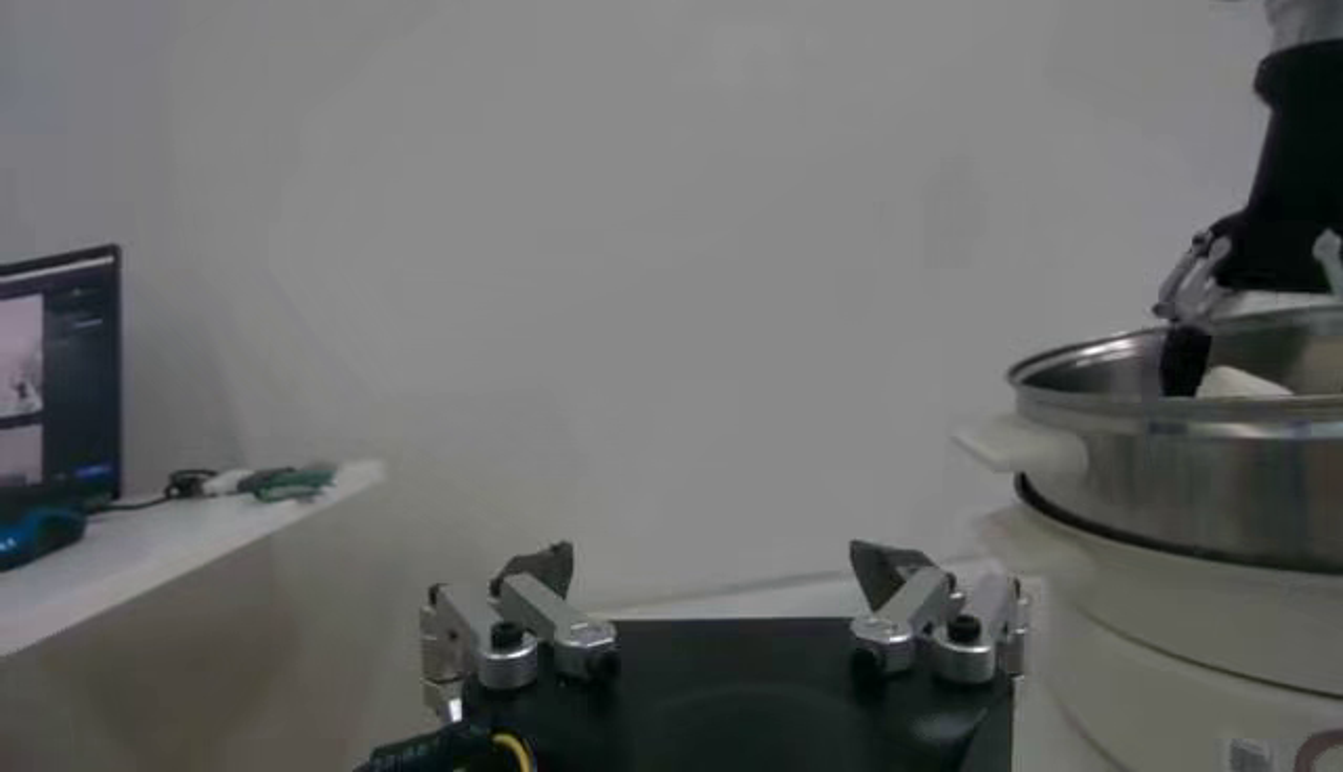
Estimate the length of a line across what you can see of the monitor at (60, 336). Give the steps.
Real size ≈ 21.8 cm
Edge pixels: (60, 254), (60, 479)
Apparent size = 479 - 254 = 225 px
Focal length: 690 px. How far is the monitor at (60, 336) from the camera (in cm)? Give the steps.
Distance from the camera = focal length * real size / apparent size = 690 * 21.8 / 225 = 66.9 cm
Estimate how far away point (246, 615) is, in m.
0.790
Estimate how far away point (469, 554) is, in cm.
75.2
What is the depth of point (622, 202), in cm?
68.6
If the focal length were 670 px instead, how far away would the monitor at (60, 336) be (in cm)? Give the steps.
Distance from the camera = focal length * real size / apparent size = 670 * 21.8 / 225 = 64.9 cm
